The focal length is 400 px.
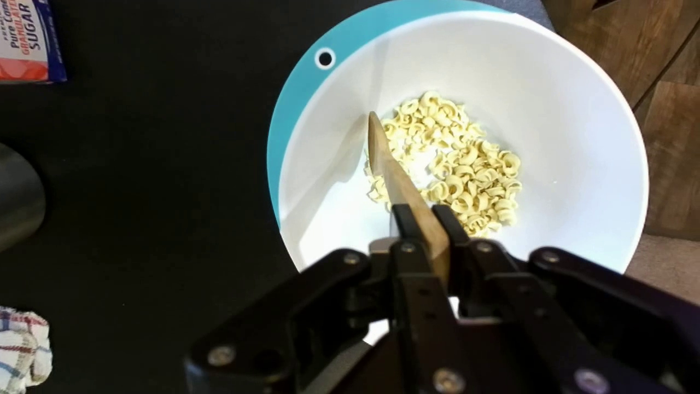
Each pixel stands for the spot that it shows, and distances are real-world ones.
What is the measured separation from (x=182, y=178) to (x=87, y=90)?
13.7 cm

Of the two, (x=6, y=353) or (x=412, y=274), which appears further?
(x=6, y=353)

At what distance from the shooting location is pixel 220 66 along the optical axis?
438 mm

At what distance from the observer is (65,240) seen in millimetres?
488

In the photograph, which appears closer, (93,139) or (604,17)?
(93,139)

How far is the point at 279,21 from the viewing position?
42.6 cm

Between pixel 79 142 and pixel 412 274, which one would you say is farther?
pixel 79 142

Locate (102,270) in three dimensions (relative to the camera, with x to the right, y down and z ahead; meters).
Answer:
(-0.310, 0.089, 0.497)

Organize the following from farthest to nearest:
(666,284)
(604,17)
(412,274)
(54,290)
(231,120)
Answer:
(666,284)
(604,17)
(54,290)
(231,120)
(412,274)

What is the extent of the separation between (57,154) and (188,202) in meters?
0.16

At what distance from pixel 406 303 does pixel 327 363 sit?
1.32 inches

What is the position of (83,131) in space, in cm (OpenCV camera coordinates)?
(-30.5, -7.5, 45.5)

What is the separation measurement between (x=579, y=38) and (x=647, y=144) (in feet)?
1.32

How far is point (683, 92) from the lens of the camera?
1.21 metres

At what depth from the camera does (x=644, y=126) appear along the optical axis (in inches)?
48.73

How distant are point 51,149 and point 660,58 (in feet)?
4.88

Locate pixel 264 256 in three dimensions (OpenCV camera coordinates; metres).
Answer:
(-0.108, 0.072, 0.493)

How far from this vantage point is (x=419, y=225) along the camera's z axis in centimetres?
14.9

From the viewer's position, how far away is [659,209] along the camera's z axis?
1.30 m

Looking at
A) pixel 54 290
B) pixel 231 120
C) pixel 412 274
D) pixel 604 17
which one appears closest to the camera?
pixel 412 274

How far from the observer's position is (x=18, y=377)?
51.7cm

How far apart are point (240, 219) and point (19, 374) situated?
359 mm

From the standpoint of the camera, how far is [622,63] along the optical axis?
118.8 cm
